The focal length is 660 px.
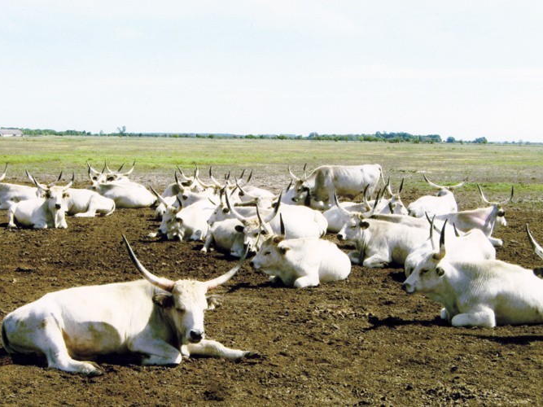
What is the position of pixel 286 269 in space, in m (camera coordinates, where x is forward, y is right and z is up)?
(11.31, 0.26, -1.14)

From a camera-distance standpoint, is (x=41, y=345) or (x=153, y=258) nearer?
(x=41, y=345)

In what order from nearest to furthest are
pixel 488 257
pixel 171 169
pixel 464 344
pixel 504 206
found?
pixel 464 344 < pixel 488 257 < pixel 504 206 < pixel 171 169

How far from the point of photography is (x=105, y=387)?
6.50 meters

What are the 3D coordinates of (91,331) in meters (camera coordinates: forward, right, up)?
(6.97, -1.91, -1.36)

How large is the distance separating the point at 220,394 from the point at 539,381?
3379 mm

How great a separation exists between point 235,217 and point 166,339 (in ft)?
28.7

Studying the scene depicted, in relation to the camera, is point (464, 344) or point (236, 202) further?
point (236, 202)

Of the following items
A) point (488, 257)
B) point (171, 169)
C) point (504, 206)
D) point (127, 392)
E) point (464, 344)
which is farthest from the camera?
point (171, 169)

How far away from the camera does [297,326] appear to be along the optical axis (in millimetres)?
8932

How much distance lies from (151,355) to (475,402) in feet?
11.1

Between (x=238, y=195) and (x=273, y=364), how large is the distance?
13.4 meters

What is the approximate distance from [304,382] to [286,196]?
50.4ft

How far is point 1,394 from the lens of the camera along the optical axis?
6251 millimetres

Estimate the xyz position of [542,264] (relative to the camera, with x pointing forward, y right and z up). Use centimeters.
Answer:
(1332, 542, -121)

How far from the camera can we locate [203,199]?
60.9 ft

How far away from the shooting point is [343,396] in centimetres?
656

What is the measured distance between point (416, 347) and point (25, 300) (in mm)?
5678

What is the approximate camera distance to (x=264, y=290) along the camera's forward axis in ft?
36.4

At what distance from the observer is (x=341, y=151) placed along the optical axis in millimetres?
79651

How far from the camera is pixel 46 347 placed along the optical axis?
22.3 ft

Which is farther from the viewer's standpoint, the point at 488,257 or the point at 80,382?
the point at 488,257

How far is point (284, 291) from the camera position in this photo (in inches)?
435
